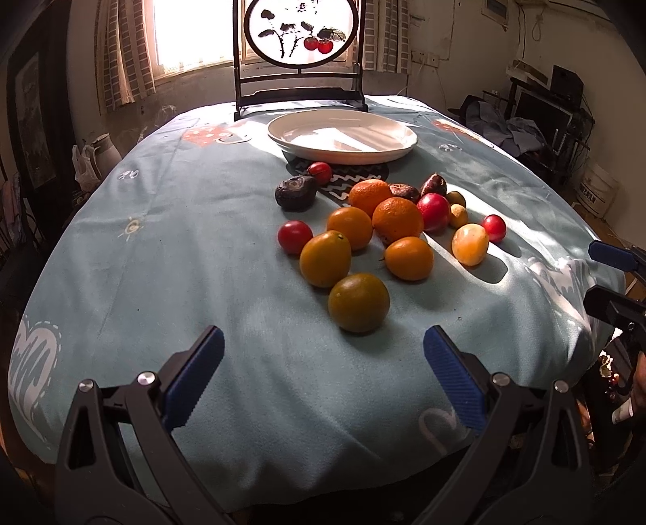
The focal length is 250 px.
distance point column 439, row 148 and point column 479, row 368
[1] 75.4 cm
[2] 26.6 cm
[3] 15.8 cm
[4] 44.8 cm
4
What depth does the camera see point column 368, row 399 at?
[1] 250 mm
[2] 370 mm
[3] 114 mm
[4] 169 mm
3
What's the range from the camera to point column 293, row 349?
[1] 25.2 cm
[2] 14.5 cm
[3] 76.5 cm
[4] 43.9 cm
2
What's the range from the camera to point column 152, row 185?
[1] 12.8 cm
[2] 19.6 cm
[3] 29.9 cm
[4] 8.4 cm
3
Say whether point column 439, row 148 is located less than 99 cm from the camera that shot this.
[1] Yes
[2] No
1
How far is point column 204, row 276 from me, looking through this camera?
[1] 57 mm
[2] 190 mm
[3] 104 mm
2
